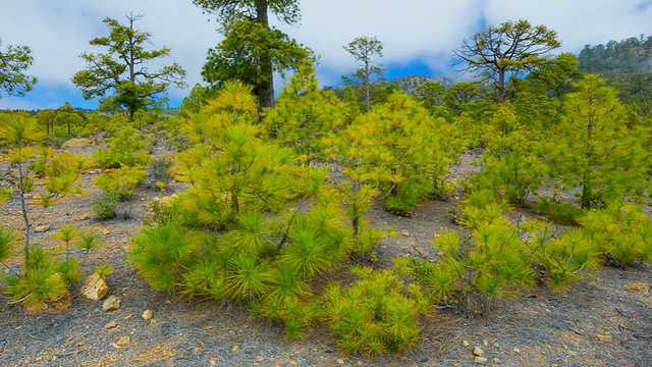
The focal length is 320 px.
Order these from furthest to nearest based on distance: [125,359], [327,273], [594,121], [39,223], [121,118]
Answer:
[121,118] → [594,121] → [39,223] → [327,273] → [125,359]

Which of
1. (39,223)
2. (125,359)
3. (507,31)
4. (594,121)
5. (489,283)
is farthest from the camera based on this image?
(507,31)

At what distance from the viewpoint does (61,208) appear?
4672mm

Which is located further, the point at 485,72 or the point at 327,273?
the point at 485,72

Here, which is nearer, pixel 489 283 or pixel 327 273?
pixel 489 283

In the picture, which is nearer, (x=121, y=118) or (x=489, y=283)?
(x=489, y=283)

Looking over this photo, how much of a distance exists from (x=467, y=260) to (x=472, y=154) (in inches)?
365

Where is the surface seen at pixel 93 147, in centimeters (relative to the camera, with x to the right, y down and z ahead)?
(-775, -120, 1081)

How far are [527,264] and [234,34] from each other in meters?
8.75

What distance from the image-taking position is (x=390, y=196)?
5242 millimetres

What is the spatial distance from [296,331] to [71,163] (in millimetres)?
2312

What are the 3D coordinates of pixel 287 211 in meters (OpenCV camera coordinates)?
(-0.35, 0.26, 2.96)

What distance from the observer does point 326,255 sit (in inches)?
100

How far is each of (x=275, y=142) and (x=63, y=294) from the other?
96.2 inches

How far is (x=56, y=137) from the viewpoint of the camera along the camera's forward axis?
12.6 m

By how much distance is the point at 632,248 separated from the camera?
11.0 feet

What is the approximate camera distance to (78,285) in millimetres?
2768

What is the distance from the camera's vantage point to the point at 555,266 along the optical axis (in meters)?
2.99

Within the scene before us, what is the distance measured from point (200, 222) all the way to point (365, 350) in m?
1.62

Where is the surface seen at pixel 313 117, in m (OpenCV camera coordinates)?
(-0.18, -0.91, 4.48)

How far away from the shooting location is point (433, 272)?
273 cm

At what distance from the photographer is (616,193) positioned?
15.7 ft

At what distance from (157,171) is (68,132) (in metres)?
12.9
